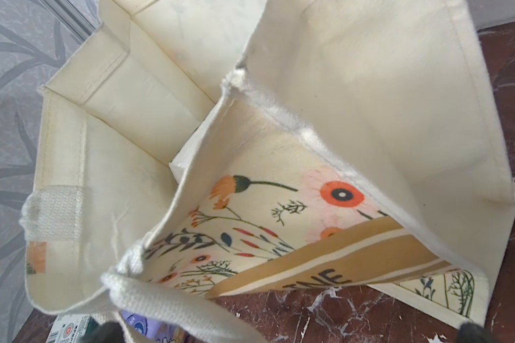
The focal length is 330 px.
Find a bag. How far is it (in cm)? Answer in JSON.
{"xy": [279, 65], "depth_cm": 13.8}
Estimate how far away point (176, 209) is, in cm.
14.0
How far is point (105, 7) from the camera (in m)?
0.301
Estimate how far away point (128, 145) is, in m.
0.312
